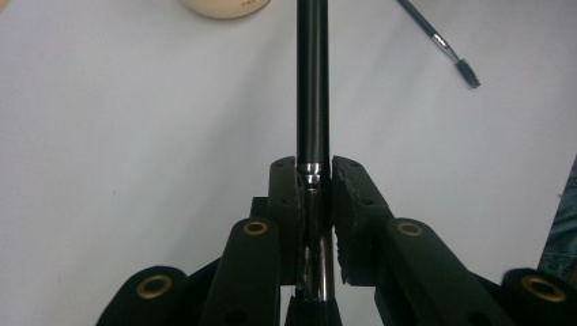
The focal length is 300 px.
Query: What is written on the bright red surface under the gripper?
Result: The surface under the gripper is plain white rather than red, and no writing can be seen on it.
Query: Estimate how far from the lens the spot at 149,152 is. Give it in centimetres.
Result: About 23.8cm.
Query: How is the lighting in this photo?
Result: It is rather dim and soft, with the white surface looking greyish and faint shadows across it.
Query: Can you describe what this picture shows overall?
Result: A black gripper has its two jaws around a slim black rod with a shiny metal section, over a plain white surface. A small brush with dark bristles lies at the upper right, and part of a rounded cream-coloured object shows at the top edge. A bit of dark blue fabric is visible at the right edge.
